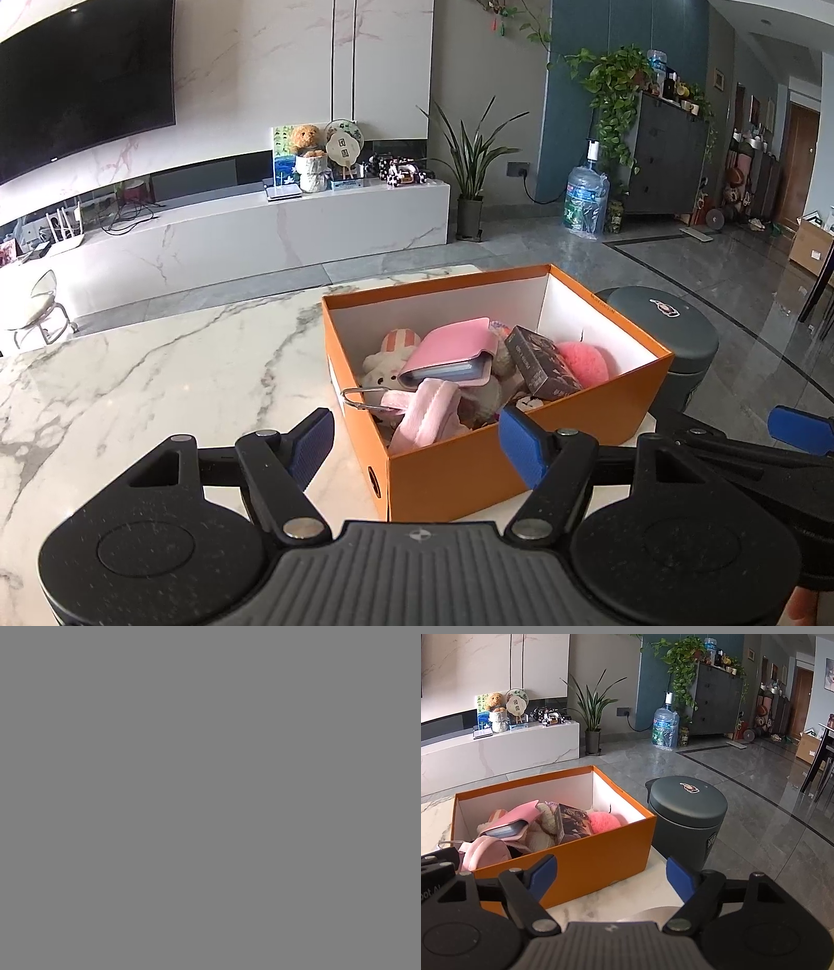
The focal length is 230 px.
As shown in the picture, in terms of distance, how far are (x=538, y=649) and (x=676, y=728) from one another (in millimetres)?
1480

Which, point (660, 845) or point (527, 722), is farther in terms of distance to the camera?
point (527, 722)

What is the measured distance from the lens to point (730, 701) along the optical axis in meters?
2.643

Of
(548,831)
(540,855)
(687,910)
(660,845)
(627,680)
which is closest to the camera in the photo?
(687,910)

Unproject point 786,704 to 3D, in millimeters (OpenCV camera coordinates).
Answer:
(3787, -2293, 4105)

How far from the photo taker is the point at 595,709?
69.22 inches

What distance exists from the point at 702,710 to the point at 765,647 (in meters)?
2.912

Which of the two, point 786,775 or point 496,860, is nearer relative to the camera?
point 496,860

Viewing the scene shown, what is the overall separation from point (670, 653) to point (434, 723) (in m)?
2.230

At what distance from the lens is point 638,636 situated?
71.55 inches

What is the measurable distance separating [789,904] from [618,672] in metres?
2.264

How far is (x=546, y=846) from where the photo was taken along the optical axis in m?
0.356

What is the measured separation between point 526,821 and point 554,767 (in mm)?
1443

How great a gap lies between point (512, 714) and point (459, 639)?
0.778m

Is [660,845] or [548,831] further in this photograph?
[660,845]

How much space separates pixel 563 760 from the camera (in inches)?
69.26

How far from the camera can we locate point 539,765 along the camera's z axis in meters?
1.649

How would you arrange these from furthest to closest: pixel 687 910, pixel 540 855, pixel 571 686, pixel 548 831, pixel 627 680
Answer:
pixel 627 680
pixel 571 686
pixel 548 831
pixel 540 855
pixel 687 910

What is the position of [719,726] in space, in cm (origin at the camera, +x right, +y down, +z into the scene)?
(121.0, -98.9, 272.7)

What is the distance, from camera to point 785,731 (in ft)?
15.111

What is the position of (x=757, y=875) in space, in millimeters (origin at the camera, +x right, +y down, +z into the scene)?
(56, 31, 83)

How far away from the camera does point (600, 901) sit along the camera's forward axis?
327 mm

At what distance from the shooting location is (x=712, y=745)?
2.624 m
